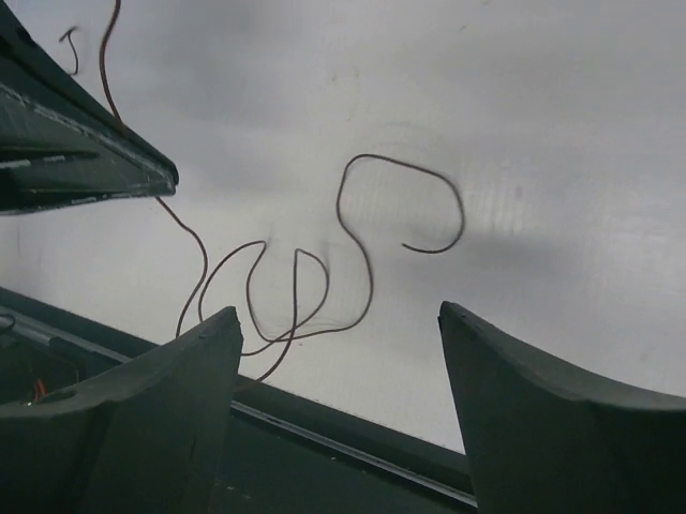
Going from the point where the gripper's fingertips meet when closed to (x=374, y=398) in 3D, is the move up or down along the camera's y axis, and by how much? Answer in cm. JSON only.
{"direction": "down", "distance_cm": 7.8}

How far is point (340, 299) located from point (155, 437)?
217 mm

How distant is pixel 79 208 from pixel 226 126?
20.5 centimetres

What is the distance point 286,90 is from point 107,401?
0.272 metres

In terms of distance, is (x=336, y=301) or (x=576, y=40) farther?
(x=336, y=301)

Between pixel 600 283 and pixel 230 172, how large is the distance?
0.863 feet

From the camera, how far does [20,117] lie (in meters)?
0.170

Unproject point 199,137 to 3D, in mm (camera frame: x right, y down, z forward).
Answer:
(-117, -102, 338)

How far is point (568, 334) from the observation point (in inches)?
9.17

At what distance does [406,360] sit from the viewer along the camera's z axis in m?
0.278

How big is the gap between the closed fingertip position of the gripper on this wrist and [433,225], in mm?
132

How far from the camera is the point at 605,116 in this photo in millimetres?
216

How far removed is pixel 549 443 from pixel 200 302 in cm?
32.5

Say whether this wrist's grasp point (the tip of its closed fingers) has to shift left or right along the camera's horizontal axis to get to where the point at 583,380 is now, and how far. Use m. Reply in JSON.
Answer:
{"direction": "right", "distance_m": 0.047}

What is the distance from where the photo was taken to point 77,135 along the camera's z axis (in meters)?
0.179

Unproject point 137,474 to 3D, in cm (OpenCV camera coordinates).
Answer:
(-3.7, 3.8, 7.4)

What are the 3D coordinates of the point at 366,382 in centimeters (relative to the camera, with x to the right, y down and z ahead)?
(1.5, 8.4, 29.3)

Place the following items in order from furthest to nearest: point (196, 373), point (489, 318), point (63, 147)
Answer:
point (489, 318) > point (63, 147) > point (196, 373)

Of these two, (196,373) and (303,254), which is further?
(303,254)

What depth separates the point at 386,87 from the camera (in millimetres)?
266

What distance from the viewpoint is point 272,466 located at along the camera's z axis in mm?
333

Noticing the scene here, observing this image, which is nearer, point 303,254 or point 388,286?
point 388,286

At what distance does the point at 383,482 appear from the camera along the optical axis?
29.1 cm

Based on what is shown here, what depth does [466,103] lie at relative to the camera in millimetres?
245

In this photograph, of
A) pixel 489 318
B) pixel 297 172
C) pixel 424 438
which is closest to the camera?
pixel 489 318

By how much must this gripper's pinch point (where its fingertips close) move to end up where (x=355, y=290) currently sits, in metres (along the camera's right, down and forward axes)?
(0.009, 0.002, 0.140)

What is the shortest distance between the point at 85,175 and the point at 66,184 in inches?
0.41
